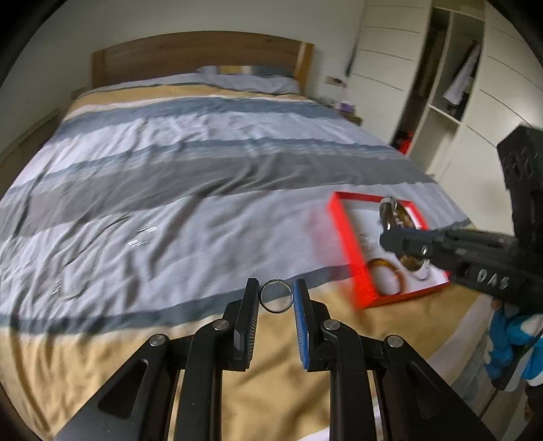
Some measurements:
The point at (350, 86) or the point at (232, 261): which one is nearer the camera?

the point at (232, 261)

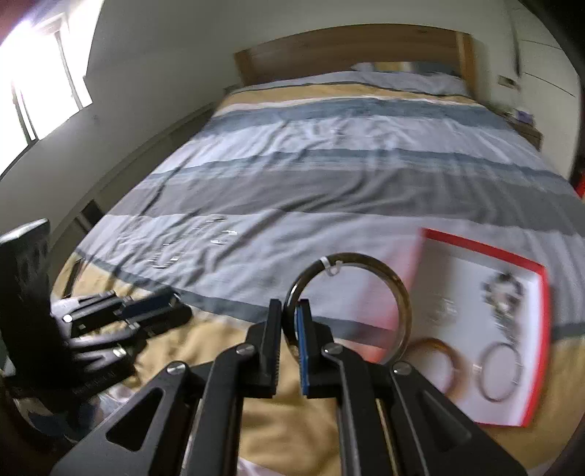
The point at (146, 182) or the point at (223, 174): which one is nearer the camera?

the point at (223, 174)

